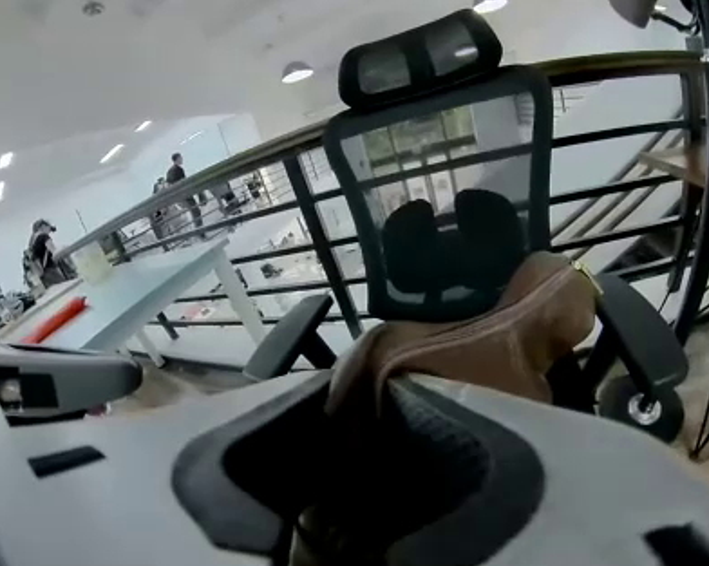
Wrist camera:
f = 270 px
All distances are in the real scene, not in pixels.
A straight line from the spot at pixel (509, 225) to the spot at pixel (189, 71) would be 4.86 m long.
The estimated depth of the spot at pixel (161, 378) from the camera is 1.54 m.
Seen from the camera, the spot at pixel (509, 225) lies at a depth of 0.52 m.
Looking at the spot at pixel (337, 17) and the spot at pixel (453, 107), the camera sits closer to the spot at pixel (453, 107).
